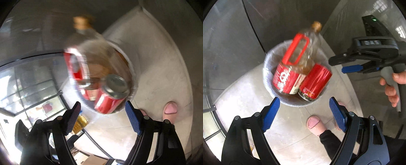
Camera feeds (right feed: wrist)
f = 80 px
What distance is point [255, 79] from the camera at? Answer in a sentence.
Looking through the camera, point [255, 79] is about 31.7 cm away.
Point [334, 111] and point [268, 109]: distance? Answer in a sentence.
Taking depth into account, point [334, 111] and point [268, 109] are 8.1 cm apart.
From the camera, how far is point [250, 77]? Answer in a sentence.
The depth of point [250, 77] is 31.1 cm.
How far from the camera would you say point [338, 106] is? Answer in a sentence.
From where the picture was taken, point [338, 106] is about 8.5 cm away.
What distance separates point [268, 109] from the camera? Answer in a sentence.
The camera sees point [268, 109] at a depth of 8.0 cm.
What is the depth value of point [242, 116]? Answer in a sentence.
From the viewpoint of this photo, point [242, 116] is 27.3 cm away.
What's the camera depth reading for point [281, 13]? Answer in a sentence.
Point [281, 13] is at a depth of 15.2 cm.
